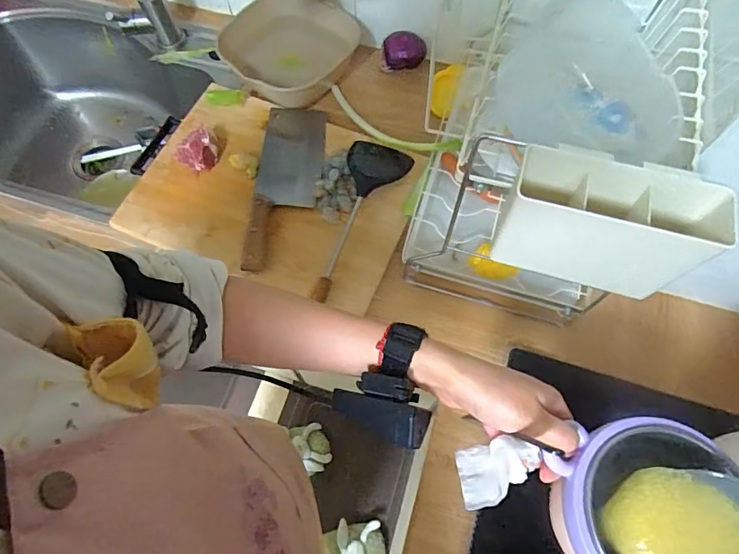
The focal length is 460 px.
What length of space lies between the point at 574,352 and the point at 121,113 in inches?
42.05

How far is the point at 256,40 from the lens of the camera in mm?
822

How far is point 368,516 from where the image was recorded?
1.177 m

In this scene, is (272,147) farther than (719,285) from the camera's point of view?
Yes

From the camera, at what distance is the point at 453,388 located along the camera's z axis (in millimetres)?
343

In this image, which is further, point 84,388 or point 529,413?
point 529,413

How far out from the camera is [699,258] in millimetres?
336

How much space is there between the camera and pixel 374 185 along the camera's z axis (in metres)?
0.676

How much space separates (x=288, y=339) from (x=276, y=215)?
344mm

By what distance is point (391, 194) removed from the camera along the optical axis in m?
0.701

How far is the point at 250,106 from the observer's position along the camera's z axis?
763 mm

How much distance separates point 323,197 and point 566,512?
0.493m

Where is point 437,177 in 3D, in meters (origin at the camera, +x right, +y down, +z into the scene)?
(0.101, -0.148, 0.692)

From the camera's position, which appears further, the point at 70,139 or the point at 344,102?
the point at 70,139

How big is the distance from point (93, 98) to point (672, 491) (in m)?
1.223

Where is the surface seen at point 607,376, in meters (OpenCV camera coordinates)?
(0.305, 0.129, 0.602)

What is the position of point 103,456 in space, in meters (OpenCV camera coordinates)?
(-0.134, 0.090, 0.229)

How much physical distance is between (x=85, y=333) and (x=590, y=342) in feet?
1.886

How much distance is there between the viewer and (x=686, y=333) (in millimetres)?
612

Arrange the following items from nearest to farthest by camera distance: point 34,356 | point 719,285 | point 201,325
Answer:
point 34,356
point 201,325
point 719,285

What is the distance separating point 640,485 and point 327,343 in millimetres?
237

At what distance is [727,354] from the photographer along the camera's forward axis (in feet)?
1.979

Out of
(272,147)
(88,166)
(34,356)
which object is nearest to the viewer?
(34,356)
